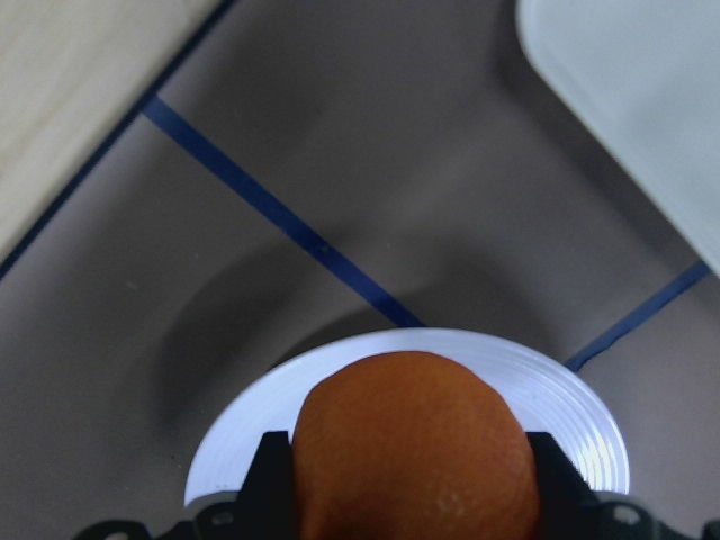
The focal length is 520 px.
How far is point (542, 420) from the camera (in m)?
0.250
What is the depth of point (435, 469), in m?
0.116
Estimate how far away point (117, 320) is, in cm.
25.1
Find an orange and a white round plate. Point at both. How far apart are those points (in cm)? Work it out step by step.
Orange: at (411, 450), depth ≈ 11.9 cm
White round plate: at (551, 402), depth ≈ 24.3 cm
Offset in the image plane ≈ 8.0 cm
Depth offset = 24.3 − 11.9 = 12.4 cm
Total distance = √(offset in the image plane² + depth offset²) = √(8.0² + 12.4²) = 14.8 cm
